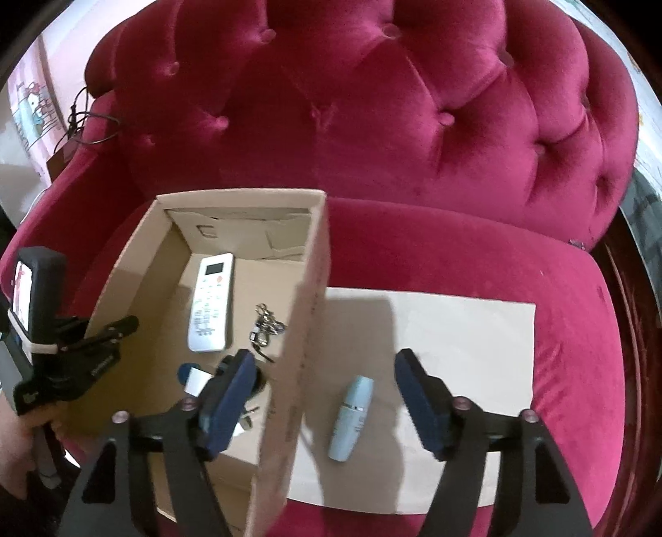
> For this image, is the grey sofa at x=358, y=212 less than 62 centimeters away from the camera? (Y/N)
There isn't a grey sofa in this view.
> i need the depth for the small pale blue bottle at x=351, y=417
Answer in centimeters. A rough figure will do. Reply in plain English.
21 centimeters from the camera.
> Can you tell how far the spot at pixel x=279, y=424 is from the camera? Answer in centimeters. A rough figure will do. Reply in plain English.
Looks like 15 centimeters.
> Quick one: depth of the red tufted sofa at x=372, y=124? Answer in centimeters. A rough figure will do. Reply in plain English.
Approximately 30 centimeters.
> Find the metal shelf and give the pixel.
I can't tell, because I don't see any metal shelf.
